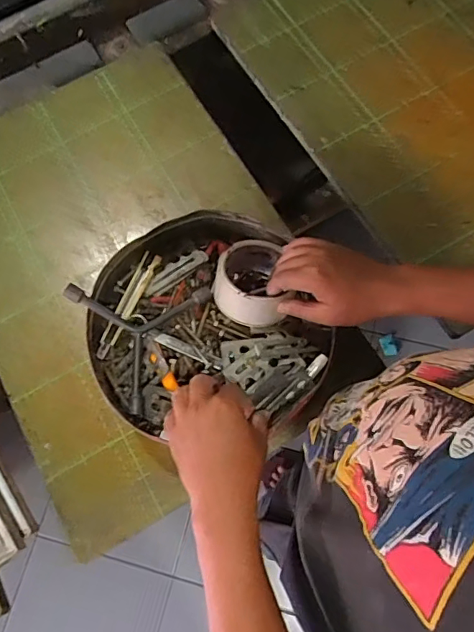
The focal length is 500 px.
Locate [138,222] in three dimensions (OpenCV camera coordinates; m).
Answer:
(-0.129, -0.123, 0.658)

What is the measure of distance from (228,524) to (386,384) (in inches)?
6.90

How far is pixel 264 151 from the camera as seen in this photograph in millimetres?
1332

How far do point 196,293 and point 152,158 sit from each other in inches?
9.32

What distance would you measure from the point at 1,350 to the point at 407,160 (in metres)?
0.569

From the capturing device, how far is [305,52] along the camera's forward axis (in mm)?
730

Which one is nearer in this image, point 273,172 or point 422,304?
point 422,304

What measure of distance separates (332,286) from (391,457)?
0.193m

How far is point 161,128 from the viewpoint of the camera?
0.704 metres

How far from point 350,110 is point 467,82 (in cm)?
16.1

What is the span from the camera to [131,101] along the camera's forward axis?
2.349 ft

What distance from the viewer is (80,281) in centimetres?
63.6

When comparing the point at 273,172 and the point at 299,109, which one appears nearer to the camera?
the point at 299,109

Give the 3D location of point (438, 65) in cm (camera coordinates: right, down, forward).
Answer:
(28.0, -34.8, 69.8)

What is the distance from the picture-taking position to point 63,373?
60.2 cm

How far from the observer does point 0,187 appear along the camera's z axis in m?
0.684

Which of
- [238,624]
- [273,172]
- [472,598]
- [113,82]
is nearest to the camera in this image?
[472,598]

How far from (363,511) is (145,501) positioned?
0.944ft

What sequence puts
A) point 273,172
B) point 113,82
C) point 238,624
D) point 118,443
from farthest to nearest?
point 273,172, point 113,82, point 118,443, point 238,624

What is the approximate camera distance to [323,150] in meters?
0.662

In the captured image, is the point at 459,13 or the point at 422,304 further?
the point at 459,13

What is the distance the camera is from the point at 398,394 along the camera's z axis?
0.395m

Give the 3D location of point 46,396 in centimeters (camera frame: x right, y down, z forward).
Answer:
(-22.5, 9.5, 59.4)
